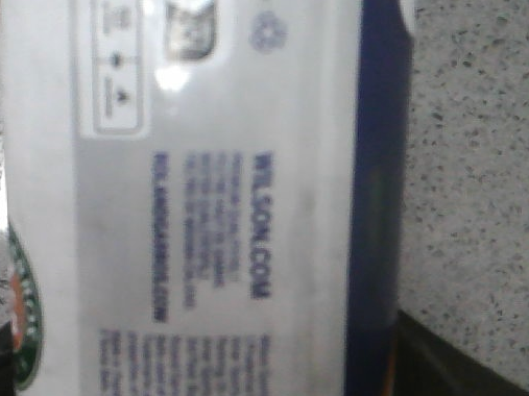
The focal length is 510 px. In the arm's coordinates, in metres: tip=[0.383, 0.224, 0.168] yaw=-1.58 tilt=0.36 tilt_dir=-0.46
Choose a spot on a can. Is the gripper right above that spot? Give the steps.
Can: pixel (205, 116)
Going straight down, the gripper lands at: (207, 344)
Error right in the image ≈ -0.007 m
Error up in the image ≈ 0.045 m
Image right, in the arm's axes = (cos(yaw), sin(yaw)) = (cos(-1.58), sin(-1.58)) = (-0.009, -1.000)
Image up, in the arm's axes = (-sin(yaw), cos(yaw)) = (1.000, -0.009)
Move = error right * image right + error up * image up = -0.007 * (-0.009, -1.000) + 0.045 * (1.000, -0.009) = (0.045, 0.007) m
New position = tip + move = (0.383, 0.224) + (0.045, 0.007) = (0.428, 0.231) m
Distance to move = sqrt(0.045^2 + 0.007^2) = 0.046 m
Lined up (within 0.02 m)? 0.046 >= 0.02, so no
